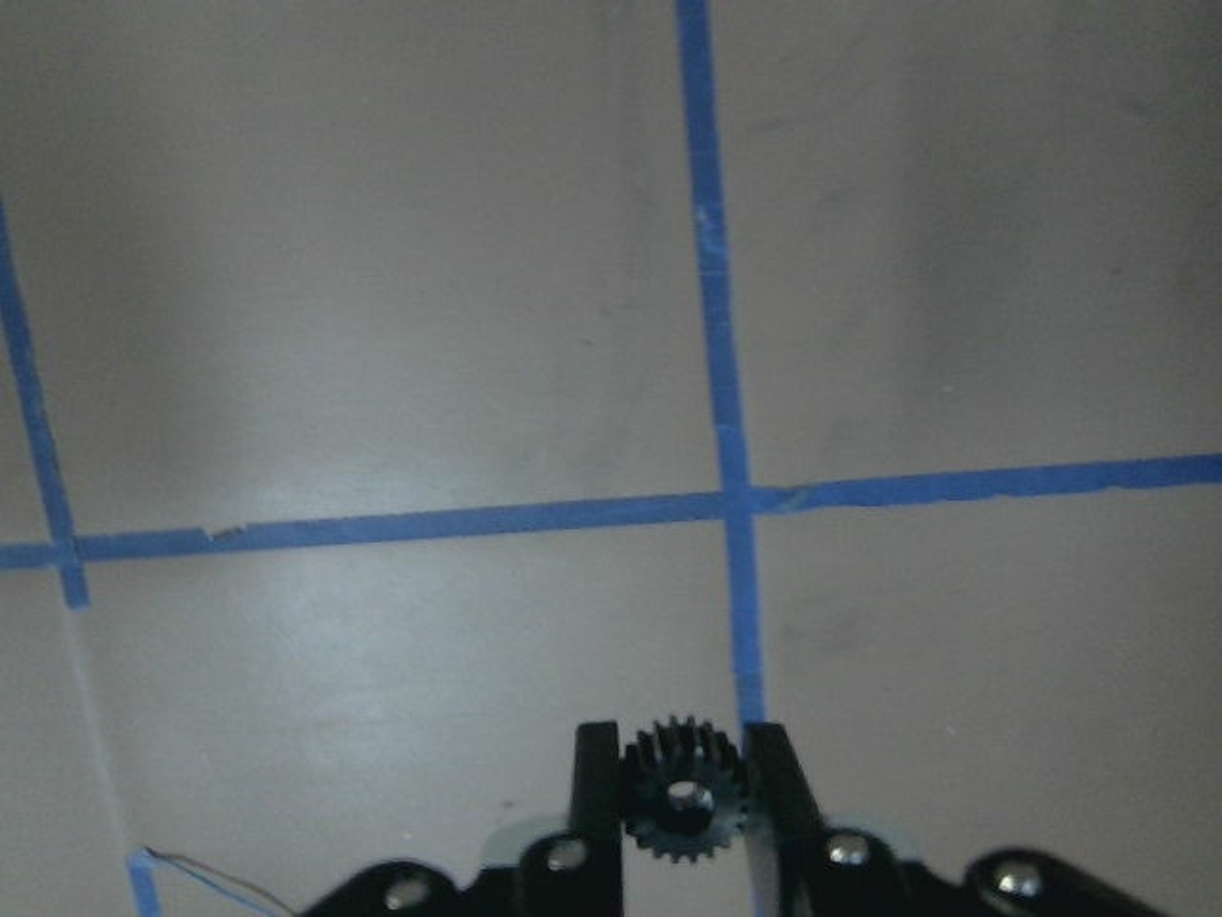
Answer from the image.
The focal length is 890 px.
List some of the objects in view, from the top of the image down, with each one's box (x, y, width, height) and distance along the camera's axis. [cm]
blue tape: [676, 0, 90, 722]; 28.7 cm
blue tape: [0, 204, 90, 404]; 31.1 cm
blue tape: [754, 455, 468, 59]; 29.4 cm
blue tape: [76, 493, 648, 69]; 30.7 cm
blue tape: [0, 543, 61, 26]; 33.1 cm

